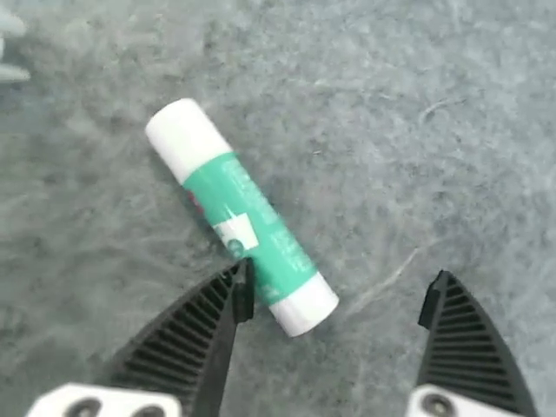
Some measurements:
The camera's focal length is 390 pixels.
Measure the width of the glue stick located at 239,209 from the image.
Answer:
Approximately 0.020 m.
